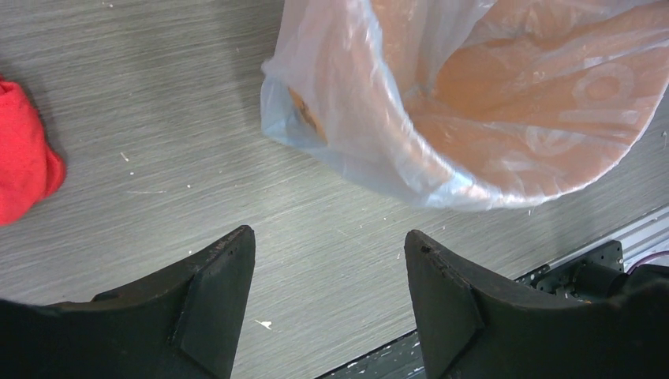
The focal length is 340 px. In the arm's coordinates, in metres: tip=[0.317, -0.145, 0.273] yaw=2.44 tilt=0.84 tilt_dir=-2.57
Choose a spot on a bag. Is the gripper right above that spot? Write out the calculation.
Bag: at (472, 104)
Spot straight below the gripper: (260, 190)
Gap right in the image ≈ 0.205 m
Gap up in the image ≈ 0.092 m
Image right, in the arm's axes = (cos(yaw), sin(yaw)) = (cos(2.44), sin(2.44)) = (-0.764, 0.645)
Image up, in the arm's axes = (-sin(yaw), cos(yaw)) = (-0.645, -0.764)
Move = gap right × image right + gap up × image up = 0.205 × (-0.764, 0.645) + 0.092 × (-0.645, -0.764) = (-0.216, 0.062) m
New position = tip + move = (0.317, -0.145) + (-0.216, 0.062) = (0.101, -0.083) m
Length of the move = √((-0.216)² + 0.062²) = 0.225 m
Lined up (within 0.02 m)? 0.225 ≥ 0.02, so no
